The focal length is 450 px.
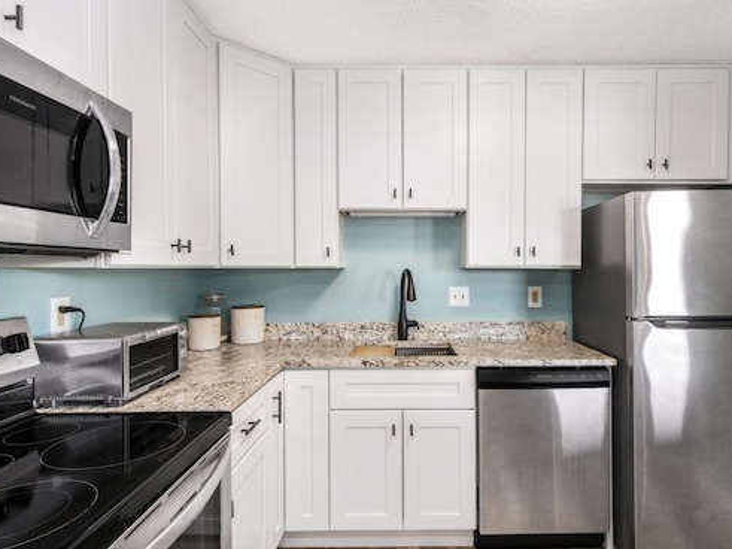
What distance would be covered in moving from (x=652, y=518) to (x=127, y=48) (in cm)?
264

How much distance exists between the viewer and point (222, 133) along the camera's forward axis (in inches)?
88.1

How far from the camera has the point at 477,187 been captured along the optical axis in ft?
7.51

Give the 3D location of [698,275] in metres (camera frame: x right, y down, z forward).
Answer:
(1.40, 0.00, 1.75)

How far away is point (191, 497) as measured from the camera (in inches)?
42.4

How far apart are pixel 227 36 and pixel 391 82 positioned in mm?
795

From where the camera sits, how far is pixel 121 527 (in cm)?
81

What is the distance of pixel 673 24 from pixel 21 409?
2.72m

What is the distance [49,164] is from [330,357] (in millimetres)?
1316

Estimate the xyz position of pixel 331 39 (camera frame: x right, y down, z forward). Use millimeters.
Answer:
(-149, -1089, 2130)

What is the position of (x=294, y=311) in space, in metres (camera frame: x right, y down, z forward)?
(-0.41, 0.22, 2.69)

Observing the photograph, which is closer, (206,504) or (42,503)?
(42,503)

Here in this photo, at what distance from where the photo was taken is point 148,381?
4.92 feet

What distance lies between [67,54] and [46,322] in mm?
845

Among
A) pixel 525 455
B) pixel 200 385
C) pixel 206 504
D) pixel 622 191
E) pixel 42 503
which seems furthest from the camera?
pixel 622 191

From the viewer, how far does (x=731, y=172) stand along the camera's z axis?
2157mm

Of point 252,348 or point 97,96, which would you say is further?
point 252,348

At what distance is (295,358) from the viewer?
2.09 m

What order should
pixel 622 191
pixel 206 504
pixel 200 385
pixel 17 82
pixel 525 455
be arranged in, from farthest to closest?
pixel 622 191
pixel 525 455
pixel 200 385
pixel 206 504
pixel 17 82

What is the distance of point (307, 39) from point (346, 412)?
1.73m

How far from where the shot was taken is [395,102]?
7.62ft

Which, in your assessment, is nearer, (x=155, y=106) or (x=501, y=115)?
(x=155, y=106)

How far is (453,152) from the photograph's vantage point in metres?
2.30
